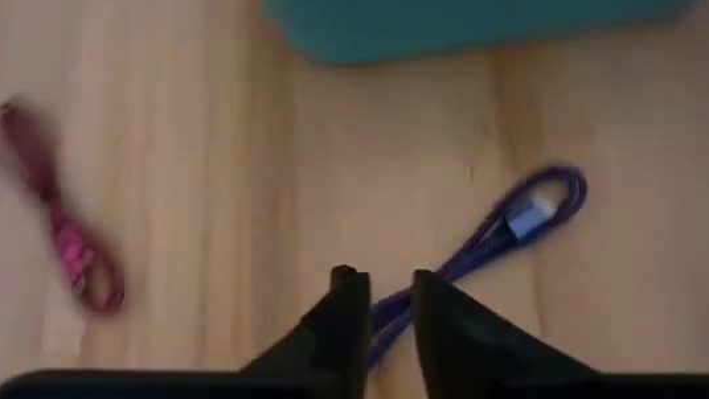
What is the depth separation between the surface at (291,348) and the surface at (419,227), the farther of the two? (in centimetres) Roughly 14.8 centimeters.
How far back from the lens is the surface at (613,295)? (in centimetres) Looks like 19.3 centimeters.
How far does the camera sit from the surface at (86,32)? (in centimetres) Estimated at 27.6 centimeters.
